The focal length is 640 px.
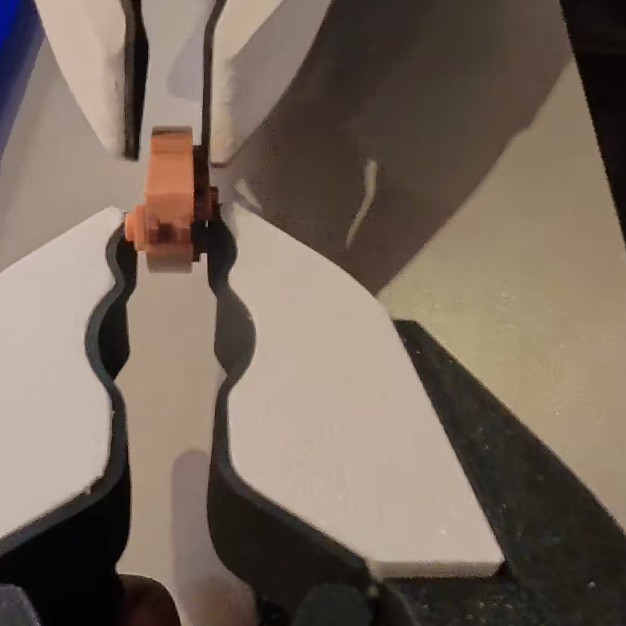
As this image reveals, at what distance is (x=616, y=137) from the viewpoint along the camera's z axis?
265 mm

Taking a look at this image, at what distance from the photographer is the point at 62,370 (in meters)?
0.082

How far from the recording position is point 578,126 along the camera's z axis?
160mm

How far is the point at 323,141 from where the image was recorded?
182 millimetres

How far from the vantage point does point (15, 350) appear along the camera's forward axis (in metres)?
0.083

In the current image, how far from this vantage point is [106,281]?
0.098m

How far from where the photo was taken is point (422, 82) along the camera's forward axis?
0.581 feet

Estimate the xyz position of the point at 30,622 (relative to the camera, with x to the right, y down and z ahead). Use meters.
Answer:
(-0.026, 0.028, 0.056)

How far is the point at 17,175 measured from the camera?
22.4cm

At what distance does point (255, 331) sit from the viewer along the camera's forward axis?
3.69 inches
